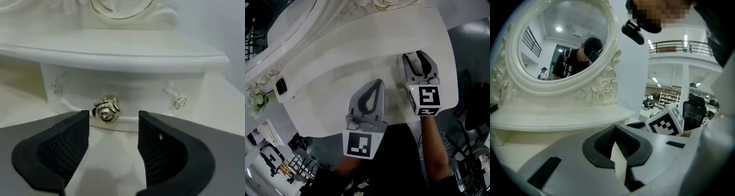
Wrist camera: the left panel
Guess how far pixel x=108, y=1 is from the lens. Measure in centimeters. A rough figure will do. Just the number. 15
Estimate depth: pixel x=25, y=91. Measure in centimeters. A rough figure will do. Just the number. 19
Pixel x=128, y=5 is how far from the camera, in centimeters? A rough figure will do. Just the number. 15
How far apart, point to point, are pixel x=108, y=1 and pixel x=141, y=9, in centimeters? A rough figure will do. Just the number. 5
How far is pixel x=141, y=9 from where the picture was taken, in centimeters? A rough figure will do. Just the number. 15
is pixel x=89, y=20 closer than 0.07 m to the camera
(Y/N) N
